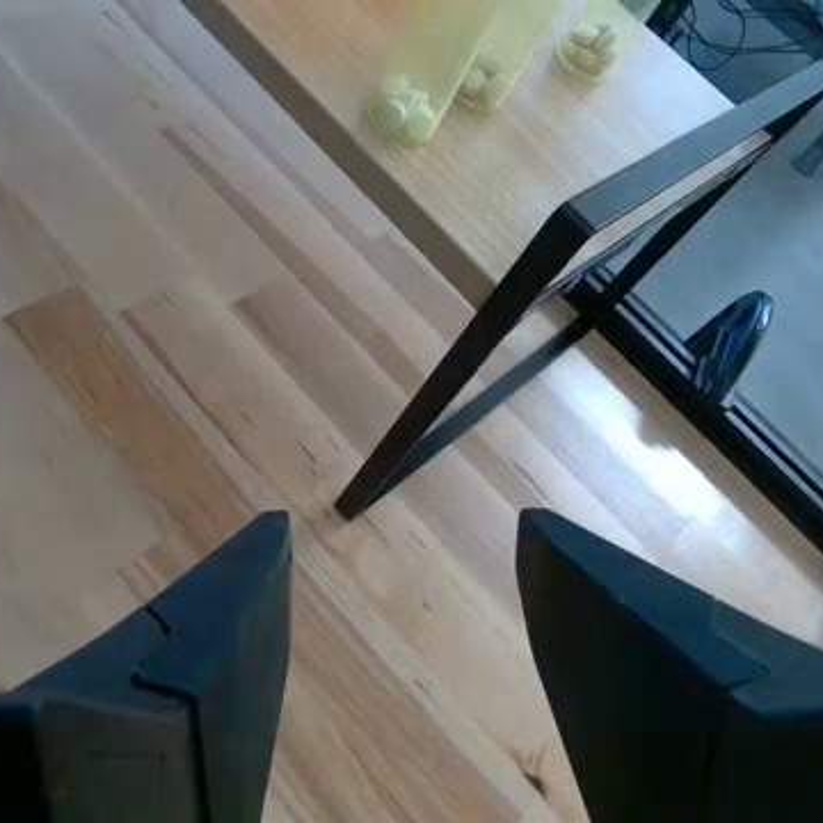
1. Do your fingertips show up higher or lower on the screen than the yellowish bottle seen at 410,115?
lower
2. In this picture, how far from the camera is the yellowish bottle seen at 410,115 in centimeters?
around 21.7 centimetres
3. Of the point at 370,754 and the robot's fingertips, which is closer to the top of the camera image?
the robot's fingertips
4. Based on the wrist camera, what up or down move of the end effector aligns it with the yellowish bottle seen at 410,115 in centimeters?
up: 6.2 centimetres
